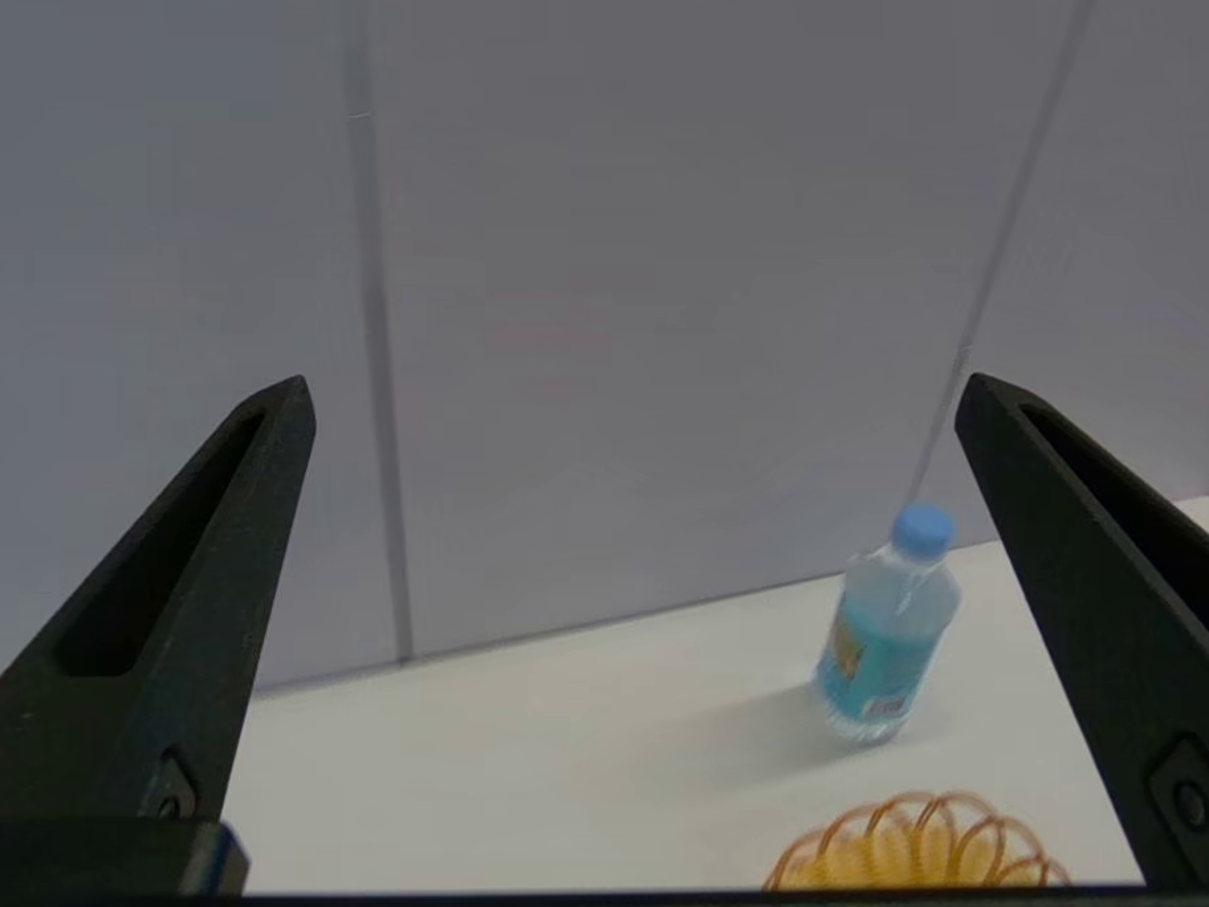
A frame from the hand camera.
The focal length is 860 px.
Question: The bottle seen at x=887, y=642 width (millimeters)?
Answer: Best guess: 61 millimeters.

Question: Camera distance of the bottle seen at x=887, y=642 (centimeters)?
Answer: 51.1 centimeters or so.

